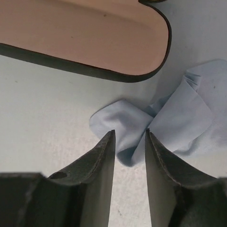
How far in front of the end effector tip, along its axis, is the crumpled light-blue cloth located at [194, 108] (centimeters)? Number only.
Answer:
2.0
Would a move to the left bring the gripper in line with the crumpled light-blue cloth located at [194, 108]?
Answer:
no
